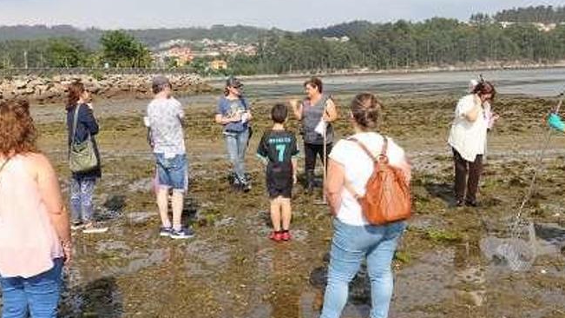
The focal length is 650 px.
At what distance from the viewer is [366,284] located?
280 inches

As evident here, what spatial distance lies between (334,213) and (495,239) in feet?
14.1

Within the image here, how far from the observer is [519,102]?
36.9 metres

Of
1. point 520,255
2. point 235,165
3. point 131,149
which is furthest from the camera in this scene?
point 131,149

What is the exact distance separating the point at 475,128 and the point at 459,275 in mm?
3611

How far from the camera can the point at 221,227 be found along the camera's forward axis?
986 centimetres

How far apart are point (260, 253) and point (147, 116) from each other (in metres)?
2.38

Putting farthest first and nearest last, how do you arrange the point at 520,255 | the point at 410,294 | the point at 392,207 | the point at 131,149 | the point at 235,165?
the point at 131,149, the point at 235,165, the point at 520,255, the point at 410,294, the point at 392,207

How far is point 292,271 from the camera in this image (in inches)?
299

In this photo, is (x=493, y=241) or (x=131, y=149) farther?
(x=131, y=149)

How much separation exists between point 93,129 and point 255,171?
6423 millimetres

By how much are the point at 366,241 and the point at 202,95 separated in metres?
59.2

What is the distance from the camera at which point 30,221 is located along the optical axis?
175 inches

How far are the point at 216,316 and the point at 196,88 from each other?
7430 centimetres

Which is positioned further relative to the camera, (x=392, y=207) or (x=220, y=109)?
(x=220, y=109)

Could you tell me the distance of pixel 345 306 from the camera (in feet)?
21.1

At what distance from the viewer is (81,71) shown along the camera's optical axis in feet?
219

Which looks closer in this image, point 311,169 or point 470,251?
point 470,251

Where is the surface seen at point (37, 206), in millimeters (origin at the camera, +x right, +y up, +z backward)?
(-1694, -327, -4466)

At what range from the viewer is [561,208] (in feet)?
35.0

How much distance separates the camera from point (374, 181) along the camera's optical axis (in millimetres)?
5130

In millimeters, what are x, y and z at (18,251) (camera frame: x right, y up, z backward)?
(-1807, -633, -4415)

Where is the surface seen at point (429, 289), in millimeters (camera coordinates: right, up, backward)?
(1556, -1387, -6959)
